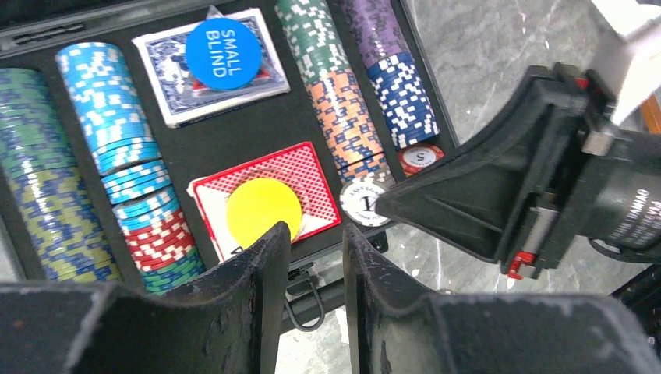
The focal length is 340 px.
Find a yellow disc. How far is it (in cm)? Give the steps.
Location: (263, 202)
Opposite edges: (227, 217), (300, 205)
Apparent size = √((300 − 227)² + (217 − 205)²) = 74 px
Actual size ≈ 4.8 cm
Depth = focal length × actual size ÷ apparent size = 340 × 4.8 ÷ 74 = 22.1 cm
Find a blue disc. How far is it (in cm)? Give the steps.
Location: (224, 50)
Opposite edges: (185, 53), (261, 53)
Apparent size = 261 − 185 = 76 px
Actual size ≈ 4.9 cm
Depth = focal length × actual size ÷ apparent size = 340 × 4.9 ÷ 76 = 21.9 cm
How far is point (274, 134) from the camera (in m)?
0.250
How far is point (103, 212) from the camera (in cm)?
22.5
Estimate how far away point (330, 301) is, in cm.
28.3
